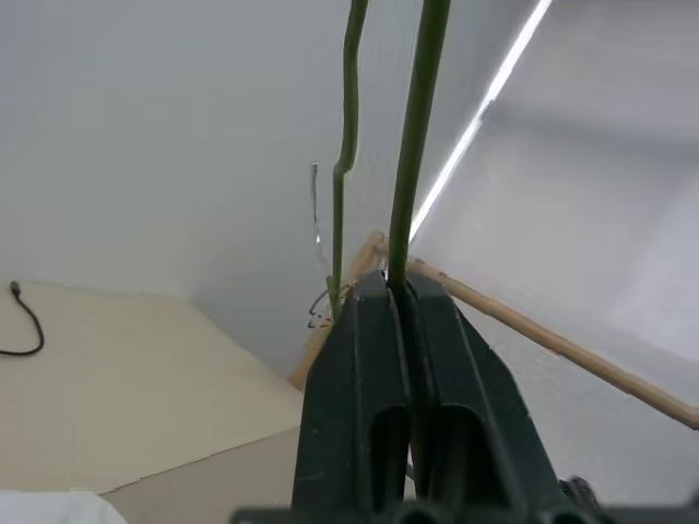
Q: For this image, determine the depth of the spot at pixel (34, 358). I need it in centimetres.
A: About 47 centimetres from the camera.
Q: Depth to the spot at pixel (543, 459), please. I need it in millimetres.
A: I'd say 61 millimetres.
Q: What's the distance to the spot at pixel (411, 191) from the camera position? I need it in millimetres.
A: The depth is 80 millimetres.
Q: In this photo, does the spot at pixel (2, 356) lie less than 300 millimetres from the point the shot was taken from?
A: nope
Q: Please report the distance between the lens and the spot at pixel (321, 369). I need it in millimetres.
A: Close to 68 millimetres.
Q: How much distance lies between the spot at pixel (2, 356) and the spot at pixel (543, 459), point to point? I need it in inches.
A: Approximately 22 inches.
